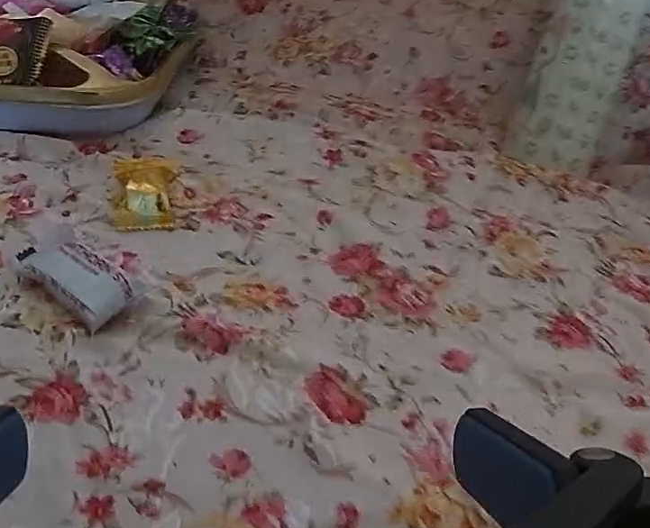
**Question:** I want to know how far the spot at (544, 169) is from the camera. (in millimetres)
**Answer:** ~433 mm

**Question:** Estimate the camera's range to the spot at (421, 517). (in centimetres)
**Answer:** ~21.6 cm

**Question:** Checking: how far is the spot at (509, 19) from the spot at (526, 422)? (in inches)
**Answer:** ~13.2 in

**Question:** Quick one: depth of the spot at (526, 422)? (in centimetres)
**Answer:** ~25.4 cm

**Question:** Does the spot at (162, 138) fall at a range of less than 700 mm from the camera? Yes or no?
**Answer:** yes

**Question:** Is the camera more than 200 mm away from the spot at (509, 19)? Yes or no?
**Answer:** yes

